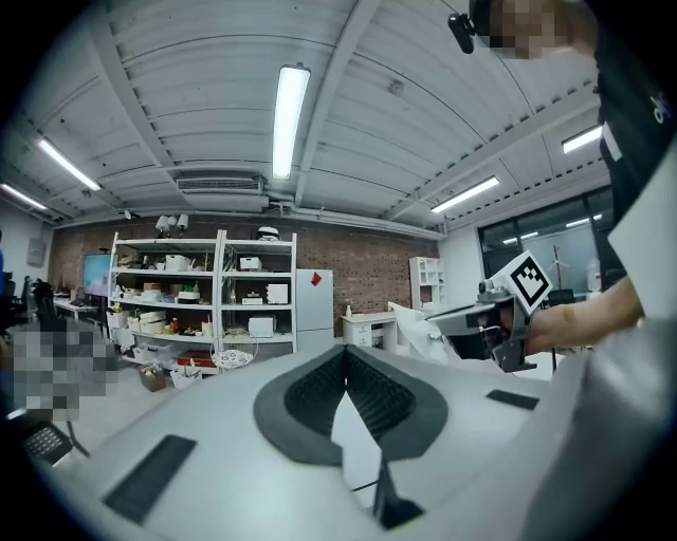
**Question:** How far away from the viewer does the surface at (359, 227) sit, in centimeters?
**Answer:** roughly 324.8 centimeters

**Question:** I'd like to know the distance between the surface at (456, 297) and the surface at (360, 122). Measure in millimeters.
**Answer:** roughly 4132 millimeters

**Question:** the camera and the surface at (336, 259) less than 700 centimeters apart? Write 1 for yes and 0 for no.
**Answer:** 1

